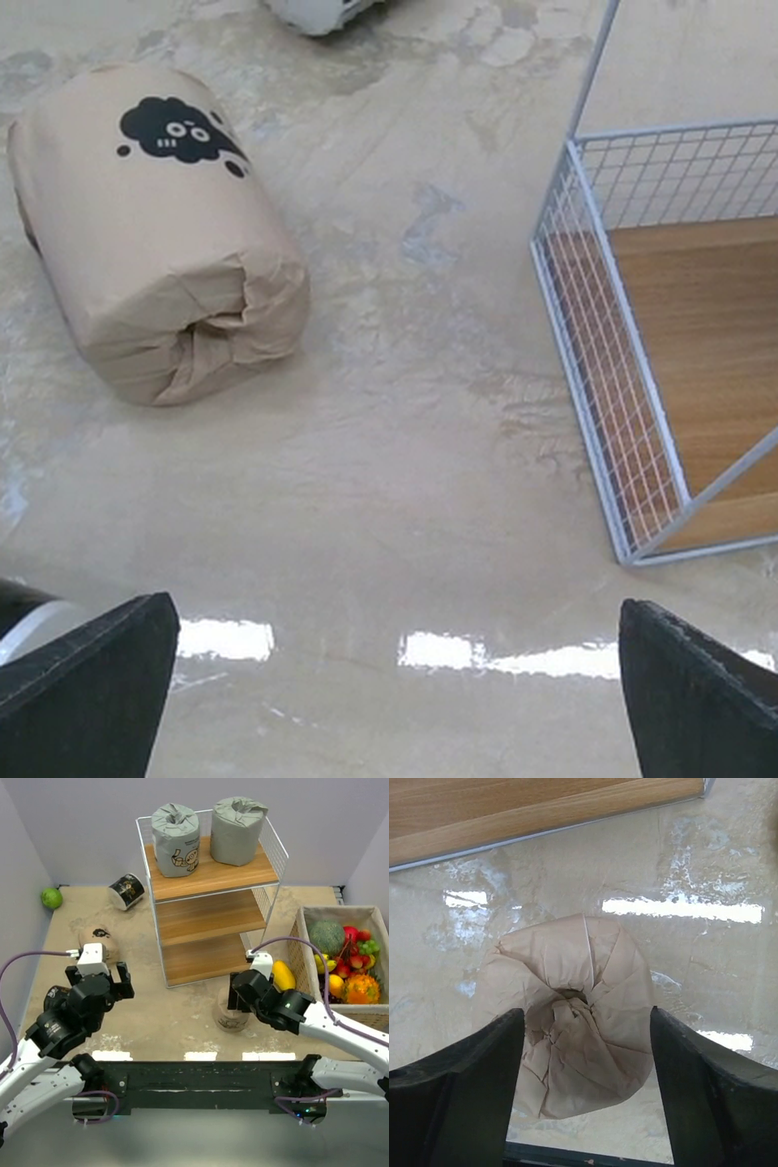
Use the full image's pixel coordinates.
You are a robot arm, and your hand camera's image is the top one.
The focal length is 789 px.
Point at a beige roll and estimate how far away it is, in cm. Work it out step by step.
Position in the image: (159, 232)
Edges: (51, 280), (257, 178)
Span in the image = sqrt((257 - 51)^2 + (280 - 178)^2) = 230 px
Actual span: about 9.9 cm
Distance = focal length * actual span / span in the image = 789 * 9.9 / 230 = 34.0 cm
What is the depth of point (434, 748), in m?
0.353
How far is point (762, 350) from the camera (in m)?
0.431
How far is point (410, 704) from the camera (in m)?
0.359
